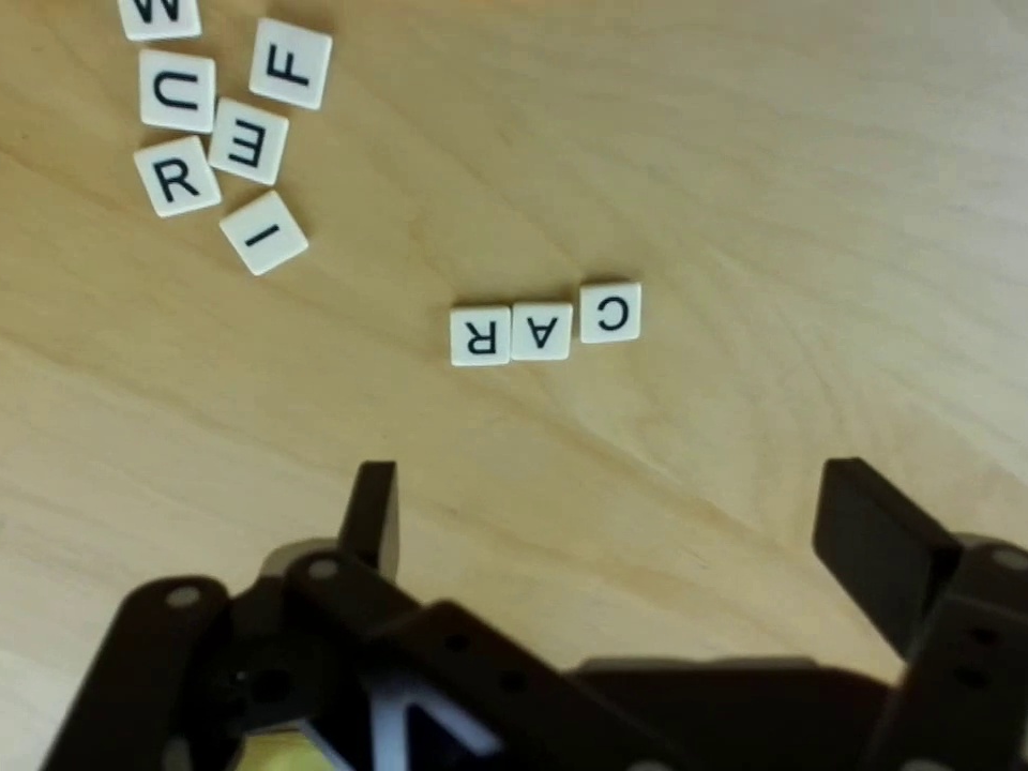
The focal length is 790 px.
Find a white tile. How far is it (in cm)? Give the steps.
Location: (290, 60)
Edge pixels: (253, 56), (326, 71)
Size in the image = √((326 − 253)² + (71 − 56)²) = 75 px
True size ≈ 1.9 cm
Distance = focal length × true size / size in the image = 790 × 1.9 / 75 = 20.0 cm
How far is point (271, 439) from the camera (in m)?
0.26
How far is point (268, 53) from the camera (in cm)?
20.4
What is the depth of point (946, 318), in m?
0.26
